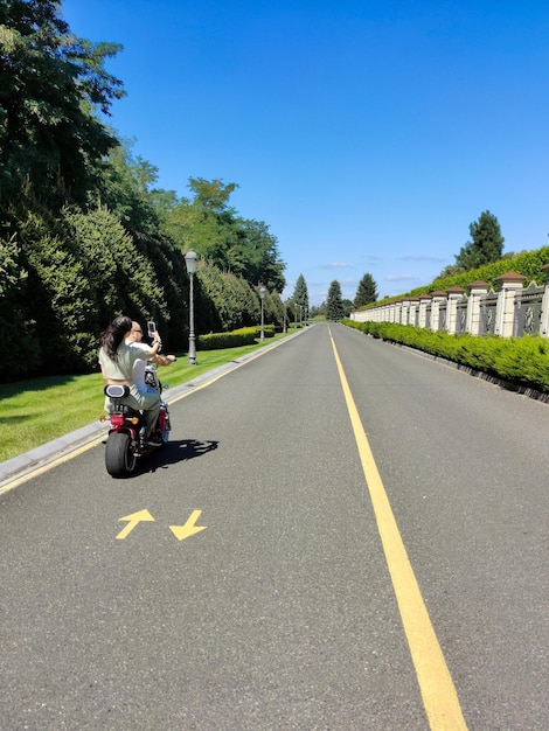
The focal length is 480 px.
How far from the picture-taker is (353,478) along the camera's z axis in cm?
530

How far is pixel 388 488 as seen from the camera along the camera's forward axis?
497cm

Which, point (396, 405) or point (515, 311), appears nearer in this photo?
point (396, 405)

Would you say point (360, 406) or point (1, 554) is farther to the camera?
point (360, 406)

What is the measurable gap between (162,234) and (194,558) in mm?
46379

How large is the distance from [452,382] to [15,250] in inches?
491

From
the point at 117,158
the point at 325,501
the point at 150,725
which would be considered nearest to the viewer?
the point at 150,725

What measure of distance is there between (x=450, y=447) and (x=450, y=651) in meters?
4.45

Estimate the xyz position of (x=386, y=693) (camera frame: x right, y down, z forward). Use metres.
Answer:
(0.52, 1.52, 2.22)

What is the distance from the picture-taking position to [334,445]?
266 inches

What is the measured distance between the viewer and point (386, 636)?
2625 millimetres

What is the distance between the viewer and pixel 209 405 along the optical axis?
33.1 ft

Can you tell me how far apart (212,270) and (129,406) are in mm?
36308

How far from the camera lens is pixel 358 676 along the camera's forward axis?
2312 mm

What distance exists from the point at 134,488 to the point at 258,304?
56037 mm

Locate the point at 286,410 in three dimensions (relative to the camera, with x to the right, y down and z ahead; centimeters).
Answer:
(24, 89, 948)

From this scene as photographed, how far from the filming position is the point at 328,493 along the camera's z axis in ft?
15.9

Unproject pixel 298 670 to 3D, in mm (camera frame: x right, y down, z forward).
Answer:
(118, 1504, 2355)

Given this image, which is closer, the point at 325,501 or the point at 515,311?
the point at 325,501

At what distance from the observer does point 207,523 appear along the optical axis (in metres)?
4.12

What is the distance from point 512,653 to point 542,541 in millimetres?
1577

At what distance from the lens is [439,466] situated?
578 centimetres

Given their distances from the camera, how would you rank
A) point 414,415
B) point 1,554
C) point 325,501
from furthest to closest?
point 414,415
point 325,501
point 1,554
